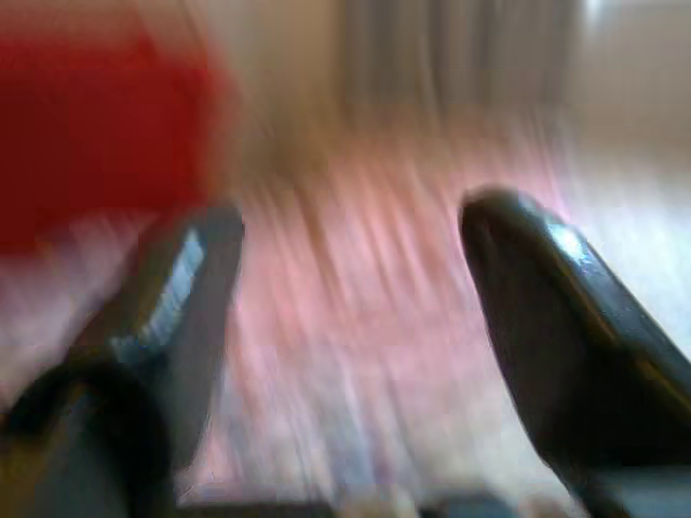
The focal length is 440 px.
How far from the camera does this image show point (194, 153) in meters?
0.84

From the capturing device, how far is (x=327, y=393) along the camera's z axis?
1.784 feet

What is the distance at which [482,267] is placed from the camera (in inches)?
3.55

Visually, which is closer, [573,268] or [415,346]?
[573,268]

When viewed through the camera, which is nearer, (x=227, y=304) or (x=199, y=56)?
(x=227, y=304)

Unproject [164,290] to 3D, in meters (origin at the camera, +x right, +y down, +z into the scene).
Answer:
(-0.025, 0.005, 0.062)

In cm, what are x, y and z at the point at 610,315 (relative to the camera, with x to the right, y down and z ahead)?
(3.6, 0.8, 5.9)

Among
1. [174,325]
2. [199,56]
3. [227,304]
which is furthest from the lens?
[199,56]

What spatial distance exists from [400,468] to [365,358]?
6.06 inches

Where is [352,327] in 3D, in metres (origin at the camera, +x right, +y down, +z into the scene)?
(0.013, 0.107, 0.653)

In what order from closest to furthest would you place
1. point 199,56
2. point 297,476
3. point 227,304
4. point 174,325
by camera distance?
point 174,325 → point 227,304 → point 297,476 → point 199,56

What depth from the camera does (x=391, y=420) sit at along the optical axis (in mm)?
530

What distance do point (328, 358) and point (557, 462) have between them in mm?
535

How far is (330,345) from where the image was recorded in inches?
24.30

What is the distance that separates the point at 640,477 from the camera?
62 millimetres

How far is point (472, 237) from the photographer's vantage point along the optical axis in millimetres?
95

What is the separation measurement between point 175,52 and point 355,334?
615mm

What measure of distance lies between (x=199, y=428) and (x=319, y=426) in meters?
0.47

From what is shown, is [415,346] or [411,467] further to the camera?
[415,346]

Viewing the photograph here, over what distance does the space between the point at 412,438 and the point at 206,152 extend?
0.64 meters

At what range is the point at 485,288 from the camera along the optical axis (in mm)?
90

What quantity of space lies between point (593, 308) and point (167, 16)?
1.03 meters

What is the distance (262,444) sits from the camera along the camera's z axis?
49.1 cm
